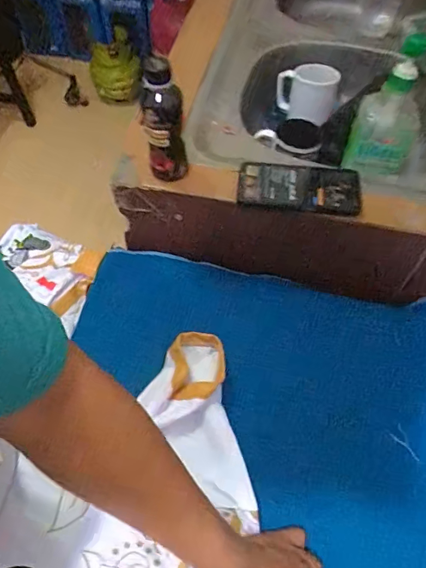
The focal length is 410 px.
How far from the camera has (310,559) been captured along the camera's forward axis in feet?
1.382

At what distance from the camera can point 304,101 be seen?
851mm

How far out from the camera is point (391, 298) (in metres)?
0.665

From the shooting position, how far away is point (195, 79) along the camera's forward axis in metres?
0.940

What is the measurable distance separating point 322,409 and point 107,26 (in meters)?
2.451

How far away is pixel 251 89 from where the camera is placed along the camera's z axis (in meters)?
0.902

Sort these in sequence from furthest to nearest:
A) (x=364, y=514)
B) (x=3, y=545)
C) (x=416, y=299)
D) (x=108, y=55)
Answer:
(x=108, y=55), (x=416, y=299), (x=364, y=514), (x=3, y=545)

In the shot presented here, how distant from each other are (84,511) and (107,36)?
2547 mm

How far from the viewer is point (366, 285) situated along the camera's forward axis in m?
0.659

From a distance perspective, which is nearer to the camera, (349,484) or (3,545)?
(3,545)

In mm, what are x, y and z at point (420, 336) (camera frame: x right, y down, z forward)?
(322, 83, 625)

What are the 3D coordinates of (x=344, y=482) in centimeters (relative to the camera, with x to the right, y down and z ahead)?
(20.0, 30.4, 60.7)

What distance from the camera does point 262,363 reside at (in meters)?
0.672

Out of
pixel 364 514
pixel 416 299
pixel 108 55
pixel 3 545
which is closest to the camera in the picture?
pixel 3 545

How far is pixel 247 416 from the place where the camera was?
2.141 feet

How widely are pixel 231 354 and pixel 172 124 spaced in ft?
1.185

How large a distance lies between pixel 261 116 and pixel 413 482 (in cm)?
76.3

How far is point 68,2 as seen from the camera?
94.30 inches

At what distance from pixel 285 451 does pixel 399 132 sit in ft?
1.682

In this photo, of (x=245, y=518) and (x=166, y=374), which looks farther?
(x=166, y=374)

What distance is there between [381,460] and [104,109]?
88.75 inches

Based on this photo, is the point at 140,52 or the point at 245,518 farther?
the point at 140,52

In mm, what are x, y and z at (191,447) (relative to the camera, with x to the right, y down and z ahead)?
(-26, 201, 494)
